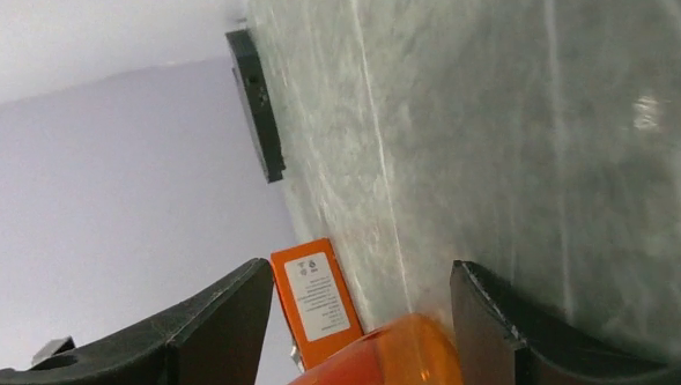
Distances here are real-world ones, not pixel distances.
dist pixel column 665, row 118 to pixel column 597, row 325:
4.6 centimeters
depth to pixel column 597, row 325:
9.2 centimeters
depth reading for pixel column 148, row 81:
89.7 centimeters
